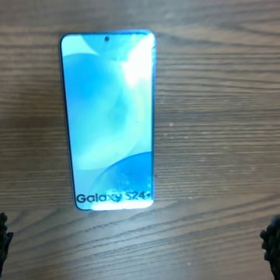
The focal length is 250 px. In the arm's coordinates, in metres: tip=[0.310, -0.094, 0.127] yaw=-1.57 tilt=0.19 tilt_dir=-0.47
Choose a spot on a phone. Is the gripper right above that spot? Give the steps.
Phone: at (108, 120)
Going straight down, the gripper lands at: (114, 136)
Gap right in the image ≈ -0.005 m
Gap up in the image ≈ 0.015 m
Image right, in the arm's axes = (cos(yaw), sin(yaw)) = (cos(-1.57), sin(-1.57)) = (0.001, -1.000)
Image up, in the arm's axes = (-sin(yaw), cos(yaw)) = (1.000, 0.001)
Move = gap right × image right + gap up × image up = -0.005 × (0.001, -1.000) + 0.015 × (1.000, 0.001) = (0.015, 0.005) m
New position = tip + move = (0.310, -0.094) + (0.015, 0.005) = (0.325, -0.089) m
Length of the move = √(0.015² + 0.005²) = 0.016 m
Lined up (within 0.02 m)? 0.016 < 0.02, so yes
